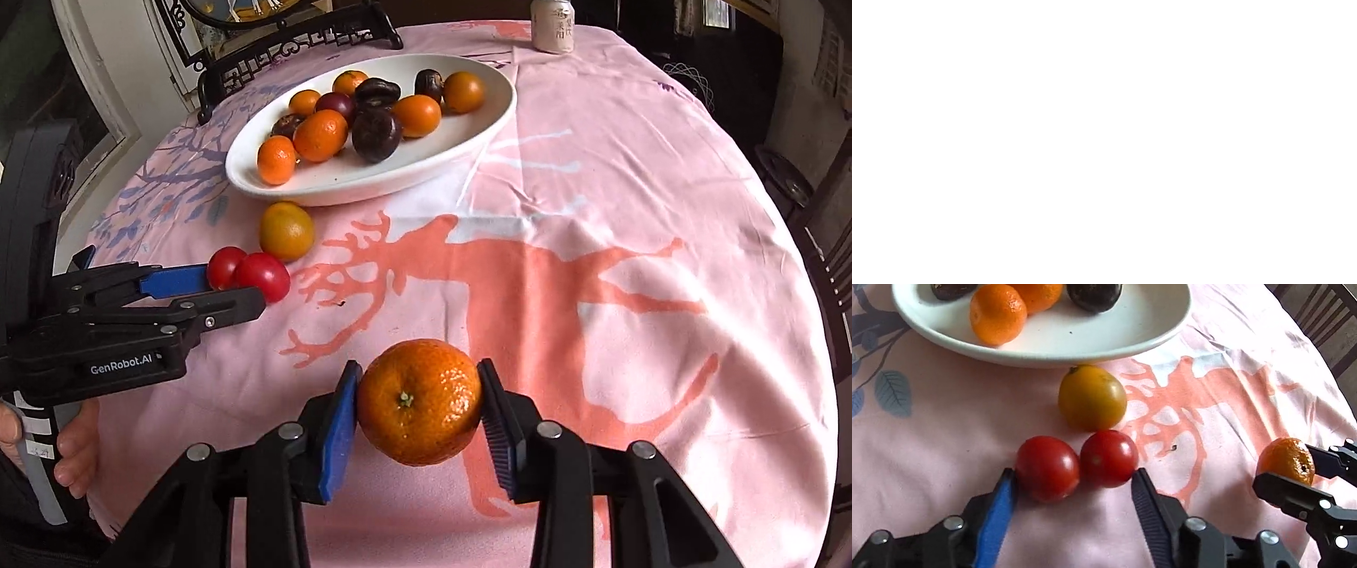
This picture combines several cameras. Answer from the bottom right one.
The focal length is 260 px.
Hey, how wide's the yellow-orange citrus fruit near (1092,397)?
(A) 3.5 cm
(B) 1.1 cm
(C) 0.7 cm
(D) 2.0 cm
A
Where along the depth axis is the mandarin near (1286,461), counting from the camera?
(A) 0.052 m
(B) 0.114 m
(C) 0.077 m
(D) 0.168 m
B
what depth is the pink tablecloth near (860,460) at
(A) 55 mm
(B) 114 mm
B
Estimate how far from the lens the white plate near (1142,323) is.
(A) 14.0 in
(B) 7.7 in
B
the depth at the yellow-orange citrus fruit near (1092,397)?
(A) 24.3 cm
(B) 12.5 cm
B
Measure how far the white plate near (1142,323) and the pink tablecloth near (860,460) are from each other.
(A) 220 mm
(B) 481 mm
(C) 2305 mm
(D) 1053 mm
A
